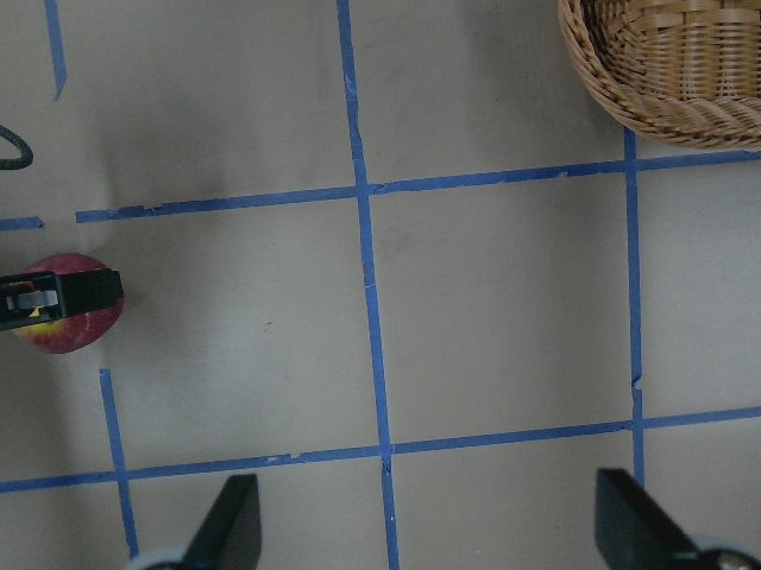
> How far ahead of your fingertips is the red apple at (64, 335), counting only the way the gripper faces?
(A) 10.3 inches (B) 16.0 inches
A
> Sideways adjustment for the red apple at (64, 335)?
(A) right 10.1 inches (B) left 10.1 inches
B
